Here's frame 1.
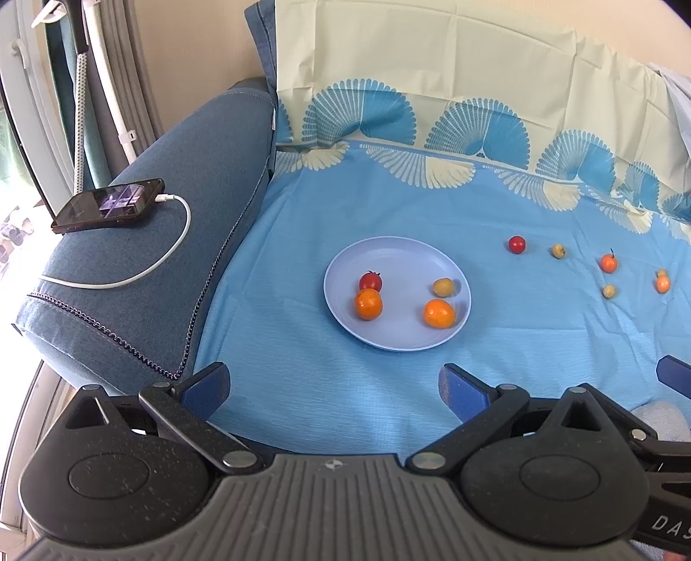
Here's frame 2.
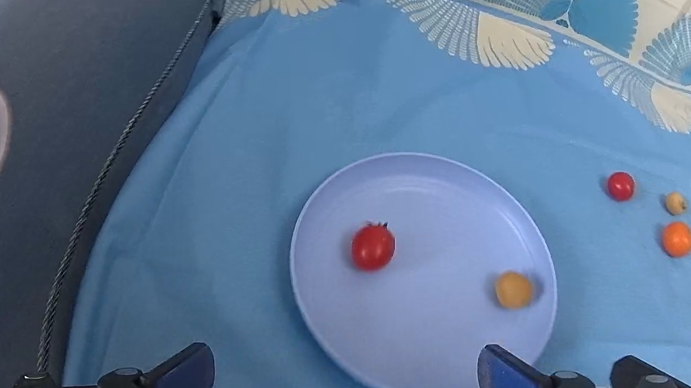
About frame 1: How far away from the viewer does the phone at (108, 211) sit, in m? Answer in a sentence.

The camera is 0.289 m from the phone at (108, 211).

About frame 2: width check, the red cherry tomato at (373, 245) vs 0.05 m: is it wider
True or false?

False

